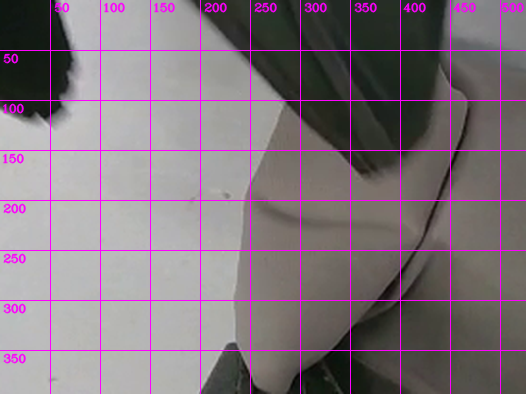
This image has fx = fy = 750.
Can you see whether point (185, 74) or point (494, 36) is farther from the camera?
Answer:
point (185, 74)
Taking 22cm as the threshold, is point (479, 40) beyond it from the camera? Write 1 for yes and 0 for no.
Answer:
0
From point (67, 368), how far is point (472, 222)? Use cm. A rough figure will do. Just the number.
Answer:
10
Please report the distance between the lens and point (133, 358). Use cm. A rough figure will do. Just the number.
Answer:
17
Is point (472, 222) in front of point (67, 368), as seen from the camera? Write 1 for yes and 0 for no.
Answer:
1
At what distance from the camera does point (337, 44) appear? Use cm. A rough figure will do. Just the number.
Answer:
7
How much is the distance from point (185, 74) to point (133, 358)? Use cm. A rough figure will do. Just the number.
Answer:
7
